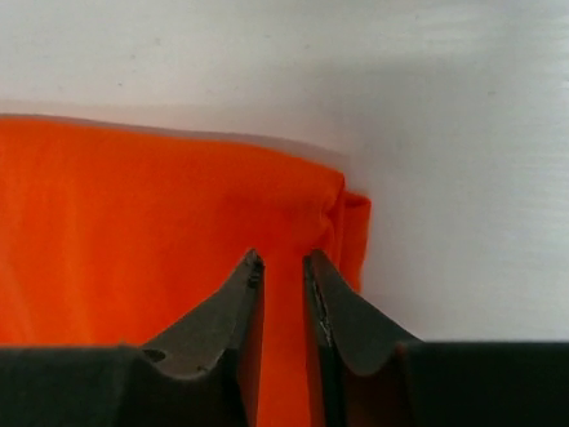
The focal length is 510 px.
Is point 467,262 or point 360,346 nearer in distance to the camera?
point 360,346

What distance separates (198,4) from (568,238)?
151mm

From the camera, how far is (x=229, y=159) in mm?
183

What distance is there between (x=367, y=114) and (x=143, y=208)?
0.311ft

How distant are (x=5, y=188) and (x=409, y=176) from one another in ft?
0.590

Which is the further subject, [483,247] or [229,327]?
[483,247]

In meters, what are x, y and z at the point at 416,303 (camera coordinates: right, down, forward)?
(0.050, 0.034, 0.193)

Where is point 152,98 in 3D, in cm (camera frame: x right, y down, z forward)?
(-5.4, -4.7, 20.3)

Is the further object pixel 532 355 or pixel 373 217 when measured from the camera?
pixel 373 217

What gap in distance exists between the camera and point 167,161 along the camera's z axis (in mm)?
194

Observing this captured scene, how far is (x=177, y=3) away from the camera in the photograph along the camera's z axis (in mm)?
183

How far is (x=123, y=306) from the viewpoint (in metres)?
0.217

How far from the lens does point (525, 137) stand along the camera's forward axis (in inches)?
6.13

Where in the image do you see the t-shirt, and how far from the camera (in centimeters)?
[101, 217], 21.0 centimeters

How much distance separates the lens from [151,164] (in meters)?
0.196

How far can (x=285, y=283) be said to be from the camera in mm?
183

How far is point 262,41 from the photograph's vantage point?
0.580 ft

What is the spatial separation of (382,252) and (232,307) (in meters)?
0.103
